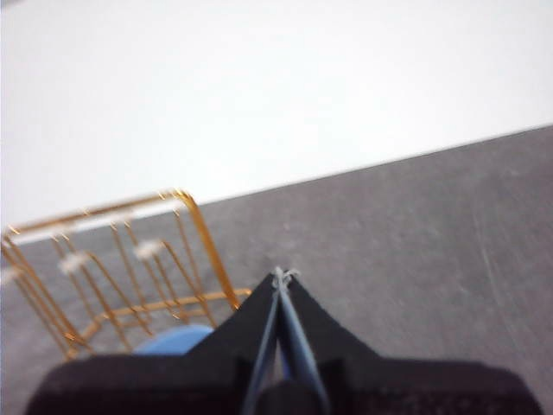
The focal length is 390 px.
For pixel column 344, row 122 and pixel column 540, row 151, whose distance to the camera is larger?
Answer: For pixel column 344, row 122 versus pixel column 540, row 151, the deeper object is pixel column 344, row 122.
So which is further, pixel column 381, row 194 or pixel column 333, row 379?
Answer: Of the two, pixel column 381, row 194 and pixel column 333, row 379, the farther is pixel column 381, row 194.
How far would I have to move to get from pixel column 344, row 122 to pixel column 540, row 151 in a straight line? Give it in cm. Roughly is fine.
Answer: Pixel column 344, row 122 and pixel column 540, row 151 sit about 33 centimeters from each other.
